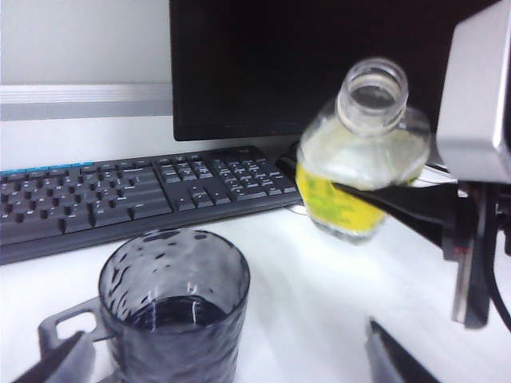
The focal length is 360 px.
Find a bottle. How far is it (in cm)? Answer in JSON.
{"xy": [366, 143], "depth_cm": 20.0}
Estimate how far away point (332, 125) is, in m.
0.20
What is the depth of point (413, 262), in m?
0.37
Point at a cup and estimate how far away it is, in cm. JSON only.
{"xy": [169, 306], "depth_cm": 23.7}
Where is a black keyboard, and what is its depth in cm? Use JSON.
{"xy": [61, 207], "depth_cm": 34.0}
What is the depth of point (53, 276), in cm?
30.0
